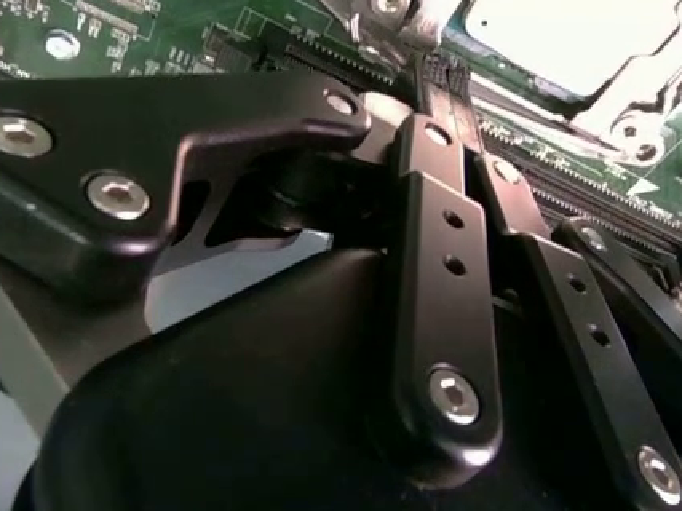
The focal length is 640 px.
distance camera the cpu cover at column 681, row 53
The cpu cover at column 681, row 53 sits about 0.139 m away.
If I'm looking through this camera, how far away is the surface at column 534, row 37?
The camera is 0.137 m from the surface at column 534, row 37.
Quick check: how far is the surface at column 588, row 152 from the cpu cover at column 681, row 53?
It's about 0.034 m.
